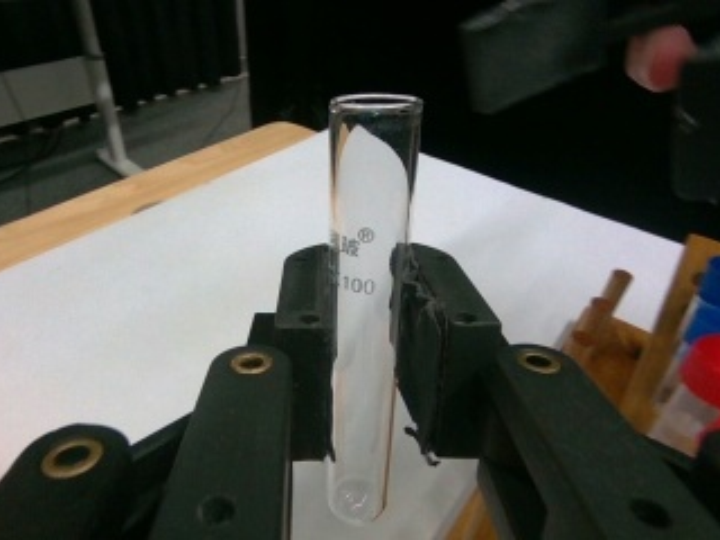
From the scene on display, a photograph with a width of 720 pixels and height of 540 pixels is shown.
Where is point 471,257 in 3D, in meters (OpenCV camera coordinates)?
(0.087, -0.010, 0.394)

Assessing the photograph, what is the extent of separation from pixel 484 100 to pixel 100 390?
0.25 meters

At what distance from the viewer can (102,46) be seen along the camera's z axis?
189.5 cm

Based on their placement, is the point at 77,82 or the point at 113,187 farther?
the point at 77,82

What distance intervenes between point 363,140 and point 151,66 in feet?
7.89

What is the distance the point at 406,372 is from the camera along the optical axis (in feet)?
0.30

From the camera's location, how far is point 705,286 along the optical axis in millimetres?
183

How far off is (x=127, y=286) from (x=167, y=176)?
0.20 m

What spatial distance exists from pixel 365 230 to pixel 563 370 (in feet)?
0.11

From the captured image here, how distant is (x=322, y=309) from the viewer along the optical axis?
0.08 meters

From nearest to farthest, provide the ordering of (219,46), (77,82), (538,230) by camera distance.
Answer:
(538,230) → (77,82) → (219,46)

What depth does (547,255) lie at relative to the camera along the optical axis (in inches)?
15.99

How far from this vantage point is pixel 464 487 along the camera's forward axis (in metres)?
0.24

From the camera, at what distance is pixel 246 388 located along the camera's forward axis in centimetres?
6.5

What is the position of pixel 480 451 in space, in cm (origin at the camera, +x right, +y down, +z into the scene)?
(1.9, 2.9, 8.1)

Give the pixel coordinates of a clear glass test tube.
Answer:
(372, 226)

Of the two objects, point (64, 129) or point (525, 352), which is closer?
point (525, 352)

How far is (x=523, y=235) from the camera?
1.403 ft
